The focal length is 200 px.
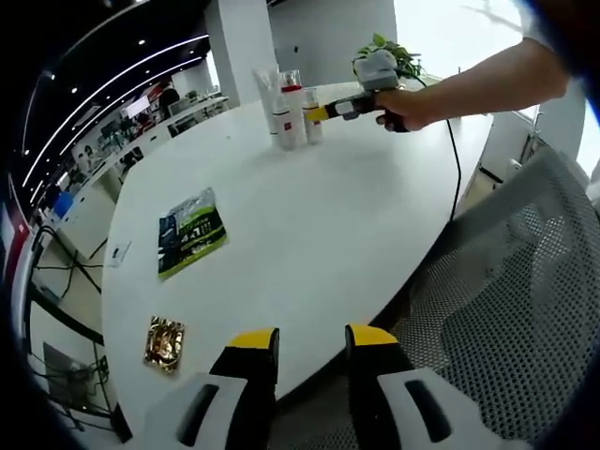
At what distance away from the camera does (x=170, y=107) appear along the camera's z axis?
2.34 meters

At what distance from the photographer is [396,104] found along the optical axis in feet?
0.80

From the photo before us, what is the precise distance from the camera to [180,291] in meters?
0.19

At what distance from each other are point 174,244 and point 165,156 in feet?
1.87

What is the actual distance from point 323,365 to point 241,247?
0.15m

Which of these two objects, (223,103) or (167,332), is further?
(223,103)

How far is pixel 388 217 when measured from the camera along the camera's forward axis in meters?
0.22

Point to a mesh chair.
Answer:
[506, 309]

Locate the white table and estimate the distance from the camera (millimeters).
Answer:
(310, 234), 219 millimeters

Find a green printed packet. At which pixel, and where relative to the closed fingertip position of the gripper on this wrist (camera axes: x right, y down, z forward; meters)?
[190, 232], offset (-0.165, -0.058, 0.121)

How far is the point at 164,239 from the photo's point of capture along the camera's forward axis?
24.6cm

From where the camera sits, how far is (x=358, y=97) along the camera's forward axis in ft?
0.87

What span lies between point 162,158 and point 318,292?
0.74 metres

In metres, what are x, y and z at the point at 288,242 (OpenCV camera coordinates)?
(-0.023, 0.005, 0.216)

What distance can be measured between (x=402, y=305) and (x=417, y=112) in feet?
0.96

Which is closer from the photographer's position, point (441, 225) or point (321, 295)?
point (321, 295)

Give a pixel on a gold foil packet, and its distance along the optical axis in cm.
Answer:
(163,343), 14.3 cm

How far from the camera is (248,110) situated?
2.480ft

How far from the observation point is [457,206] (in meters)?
0.23

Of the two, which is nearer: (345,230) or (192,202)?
(345,230)

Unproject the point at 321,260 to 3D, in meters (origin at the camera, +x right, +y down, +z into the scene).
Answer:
(0.012, 0.023, 0.197)
